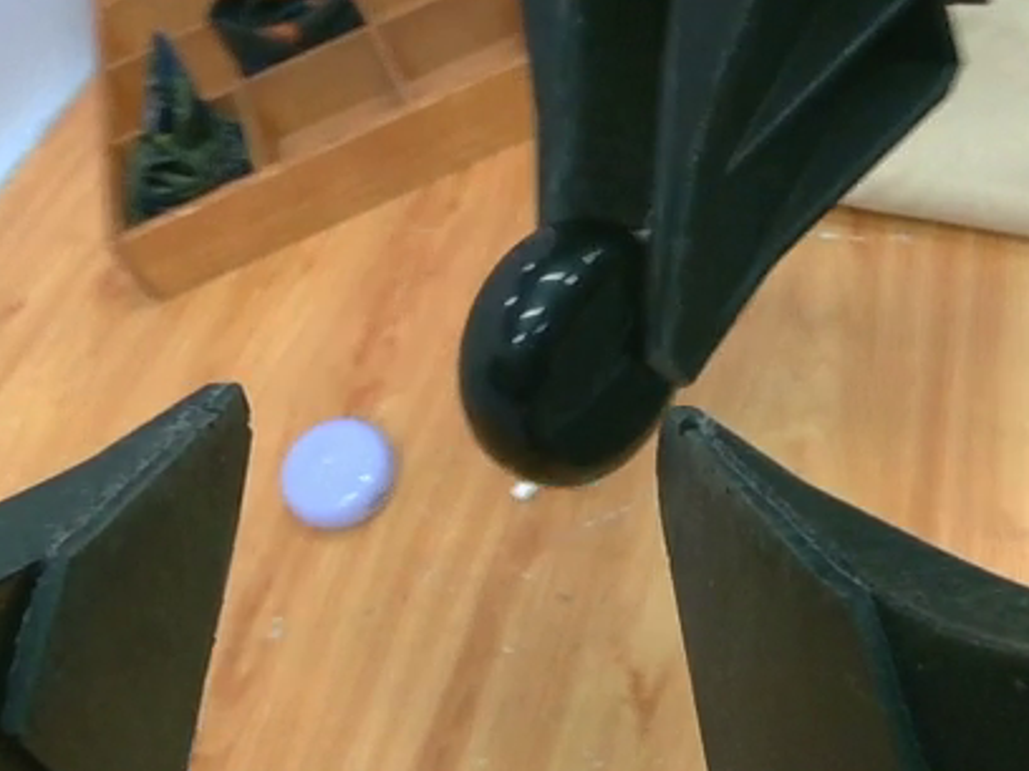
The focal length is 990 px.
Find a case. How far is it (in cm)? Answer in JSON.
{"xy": [556, 356], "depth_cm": 16.0}
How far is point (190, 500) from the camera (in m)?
0.12
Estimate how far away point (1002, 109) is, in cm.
41.4
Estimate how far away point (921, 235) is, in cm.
41.9
